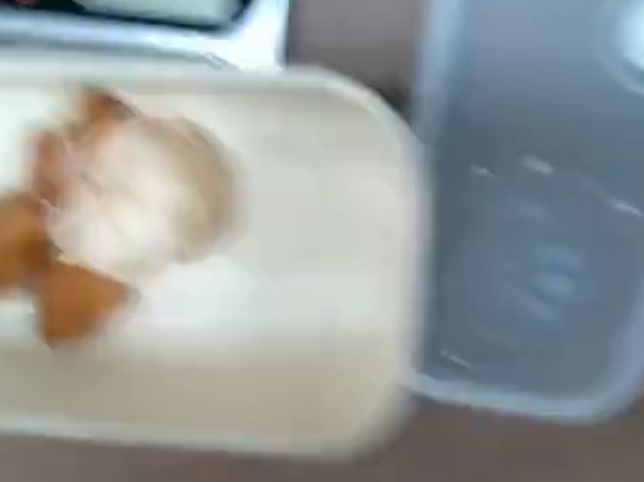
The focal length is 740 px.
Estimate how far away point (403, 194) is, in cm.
19.7
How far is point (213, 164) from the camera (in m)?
0.249
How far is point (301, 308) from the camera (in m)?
0.276
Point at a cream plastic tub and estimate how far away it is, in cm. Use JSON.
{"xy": [274, 344], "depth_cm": 28.0}
